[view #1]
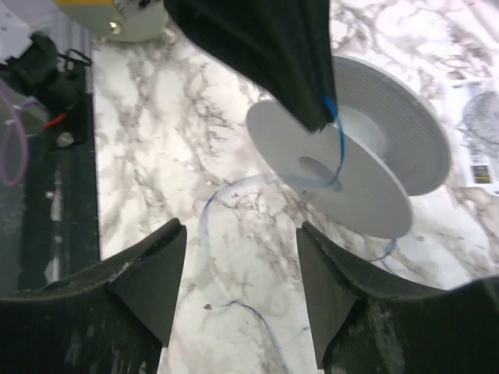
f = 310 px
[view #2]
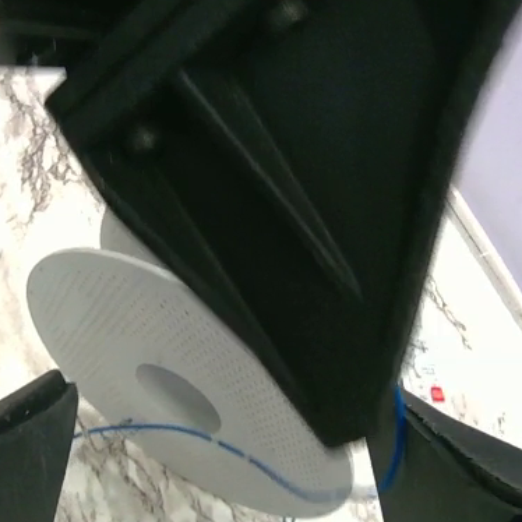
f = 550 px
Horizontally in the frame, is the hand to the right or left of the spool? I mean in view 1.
Left.
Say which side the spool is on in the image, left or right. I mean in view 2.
Left.
